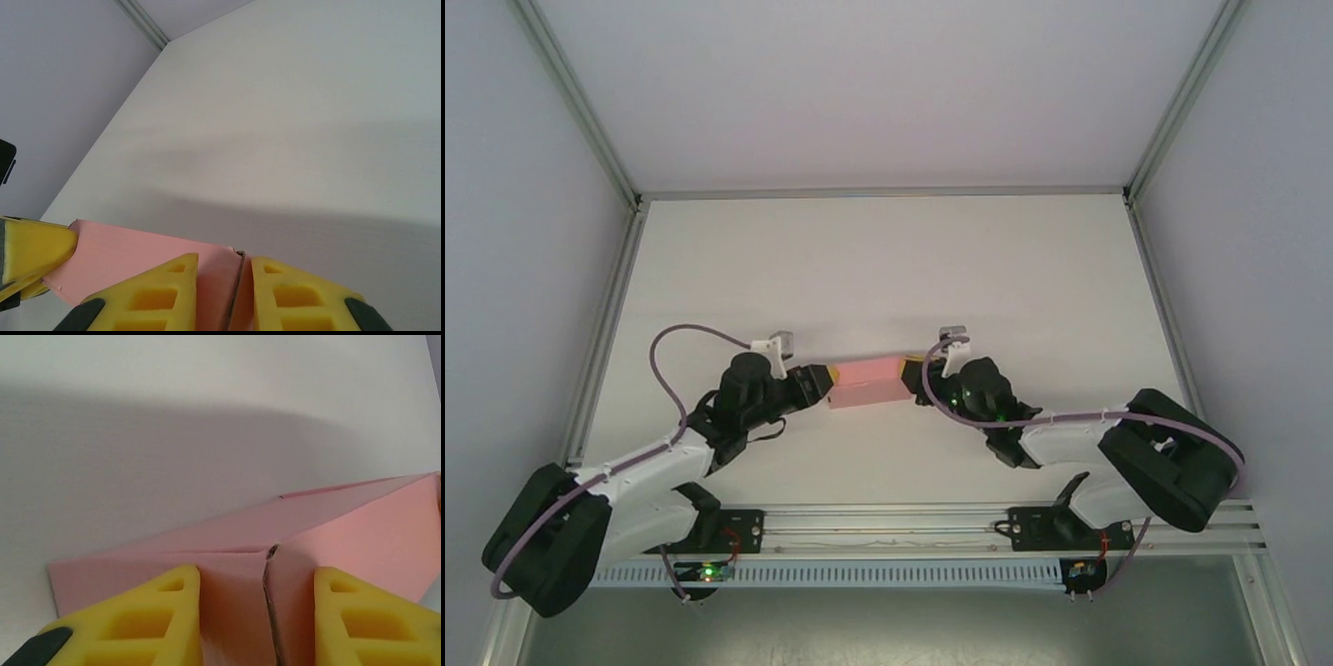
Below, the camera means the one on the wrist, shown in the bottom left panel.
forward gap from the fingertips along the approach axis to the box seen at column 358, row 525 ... 3cm
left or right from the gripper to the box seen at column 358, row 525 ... Right
